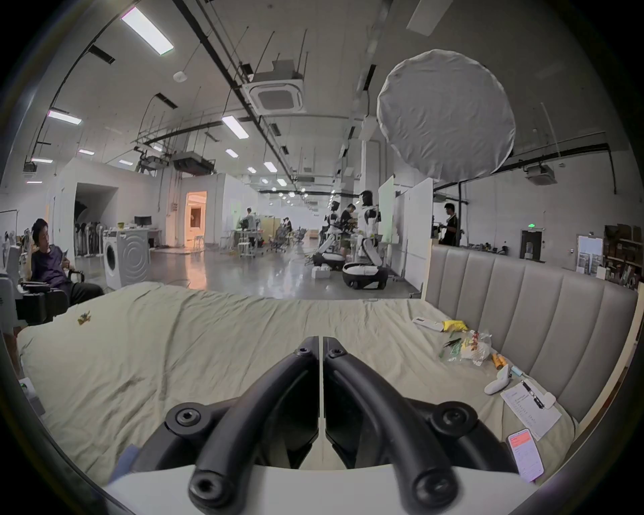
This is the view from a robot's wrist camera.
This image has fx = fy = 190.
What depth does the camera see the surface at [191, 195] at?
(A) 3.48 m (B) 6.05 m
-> B
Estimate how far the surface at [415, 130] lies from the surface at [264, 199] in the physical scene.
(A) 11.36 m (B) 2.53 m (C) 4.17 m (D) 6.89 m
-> D
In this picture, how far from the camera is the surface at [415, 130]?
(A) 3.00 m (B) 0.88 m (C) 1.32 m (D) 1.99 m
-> B
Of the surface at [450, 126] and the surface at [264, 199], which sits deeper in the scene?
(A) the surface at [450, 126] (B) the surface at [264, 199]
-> B
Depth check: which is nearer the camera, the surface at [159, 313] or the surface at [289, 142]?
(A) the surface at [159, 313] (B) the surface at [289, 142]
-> A
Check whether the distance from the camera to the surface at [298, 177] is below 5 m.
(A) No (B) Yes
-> A
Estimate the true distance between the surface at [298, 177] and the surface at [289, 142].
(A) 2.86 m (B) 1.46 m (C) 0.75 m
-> B
